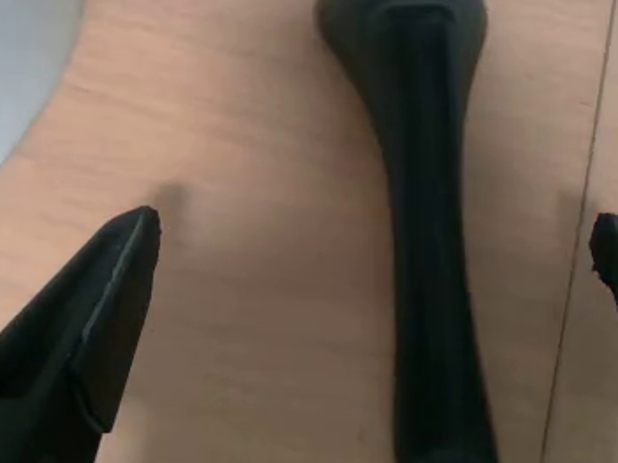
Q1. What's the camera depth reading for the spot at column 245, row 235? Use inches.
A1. About 5.5 in

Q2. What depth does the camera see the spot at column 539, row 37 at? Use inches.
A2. About 6.4 in

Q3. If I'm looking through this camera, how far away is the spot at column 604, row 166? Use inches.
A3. About 5.7 in

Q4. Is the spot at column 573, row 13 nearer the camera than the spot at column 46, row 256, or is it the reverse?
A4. The spot at column 46, row 256

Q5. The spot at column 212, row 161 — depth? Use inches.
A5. About 5.8 in

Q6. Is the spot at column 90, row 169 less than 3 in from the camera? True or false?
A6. False

